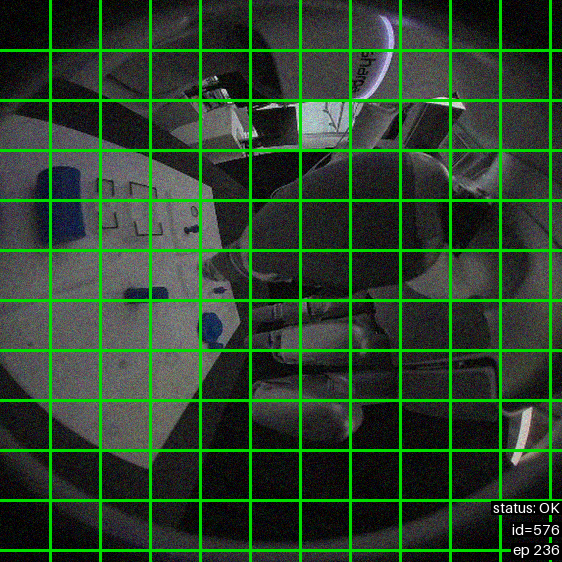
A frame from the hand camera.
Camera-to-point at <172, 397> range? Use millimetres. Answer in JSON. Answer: {"estimate_mm": 172}
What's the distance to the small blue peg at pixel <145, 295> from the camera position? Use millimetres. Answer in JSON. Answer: {"estimate_mm": 134}
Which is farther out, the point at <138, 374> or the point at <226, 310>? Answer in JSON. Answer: {"estimate": "point at <226, 310>"}
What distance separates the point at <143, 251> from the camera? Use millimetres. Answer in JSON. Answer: {"estimate_mm": 173}
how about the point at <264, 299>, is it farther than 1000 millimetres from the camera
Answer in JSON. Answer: {"estimate": false}
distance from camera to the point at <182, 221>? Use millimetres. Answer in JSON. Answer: {"estimate_mm": 238}
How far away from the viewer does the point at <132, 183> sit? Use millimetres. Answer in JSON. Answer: {"estimate_mm": 129}
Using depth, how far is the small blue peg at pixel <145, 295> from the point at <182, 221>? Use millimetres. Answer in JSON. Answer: {"estimate_mm": 160}
